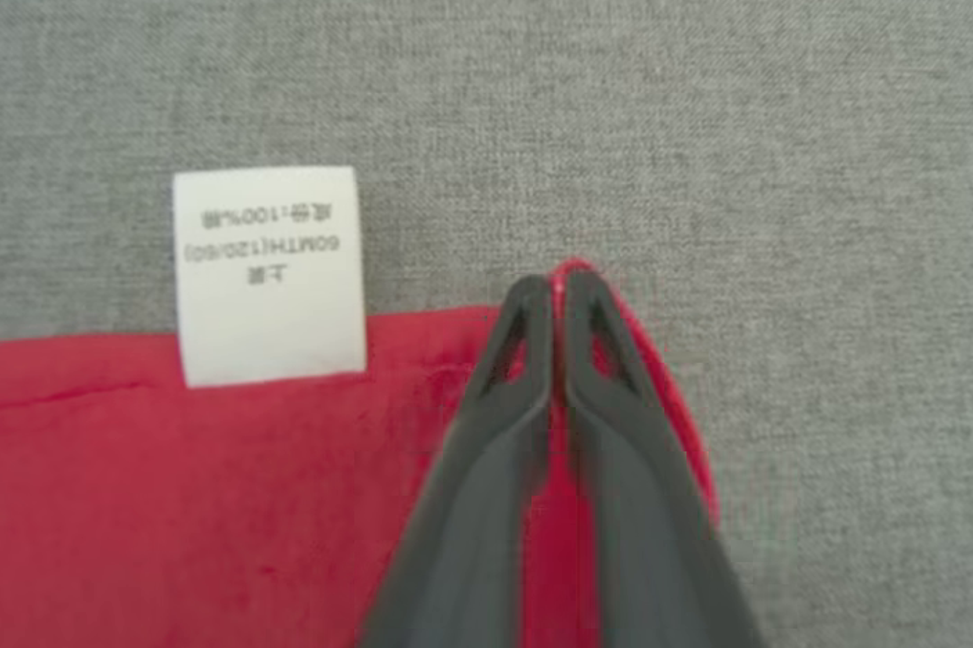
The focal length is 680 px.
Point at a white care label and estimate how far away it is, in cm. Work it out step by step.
Position in the image: (270, 284)
Endpoints: (263, 169), (274, 378)
Size in pixels = sqrt((274 - 263)**2 + (378 - 169)**2) = 209 px
True size ~ 3.2 cm
Distance = focal length * true size / size in pixels = 680 * 3.2 / 209 = 10.4 cm
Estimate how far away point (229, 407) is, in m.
0.105
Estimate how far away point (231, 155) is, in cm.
12.0
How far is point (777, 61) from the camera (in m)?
0.139
